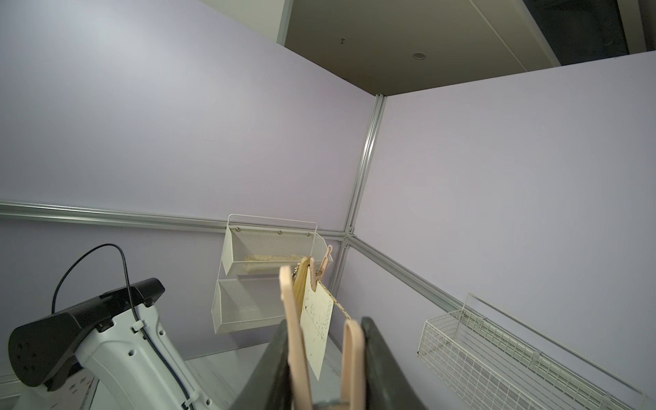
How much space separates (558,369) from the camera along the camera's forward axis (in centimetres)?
42.6

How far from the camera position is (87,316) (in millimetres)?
240

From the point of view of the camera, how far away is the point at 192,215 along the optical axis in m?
0.67

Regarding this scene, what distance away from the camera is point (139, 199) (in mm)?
593

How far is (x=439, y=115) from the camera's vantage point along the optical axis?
2.296 feet

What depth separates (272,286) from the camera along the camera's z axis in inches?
32.29

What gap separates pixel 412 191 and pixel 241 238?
1.860 ft

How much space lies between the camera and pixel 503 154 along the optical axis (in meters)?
0.55

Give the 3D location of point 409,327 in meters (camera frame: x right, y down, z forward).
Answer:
(0.260, 0.360, 0.700)

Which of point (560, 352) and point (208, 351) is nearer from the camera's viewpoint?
point (560, 352)

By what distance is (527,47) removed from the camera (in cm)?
206.0

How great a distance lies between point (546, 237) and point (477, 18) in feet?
7.28

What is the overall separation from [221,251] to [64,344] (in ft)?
1.64

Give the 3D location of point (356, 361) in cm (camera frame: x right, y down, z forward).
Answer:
(1.0, 4.8, 7.4)

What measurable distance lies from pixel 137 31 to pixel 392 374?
75.8 cm

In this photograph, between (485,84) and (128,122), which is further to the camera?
(485,84)

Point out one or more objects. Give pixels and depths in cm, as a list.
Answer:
- loose pink clothespin (295, 337): 7.3 cm

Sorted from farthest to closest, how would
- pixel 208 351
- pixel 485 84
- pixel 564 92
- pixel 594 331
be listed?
pixel 208 351
pixel 485 84
pixel 564 92
pixel 594 331
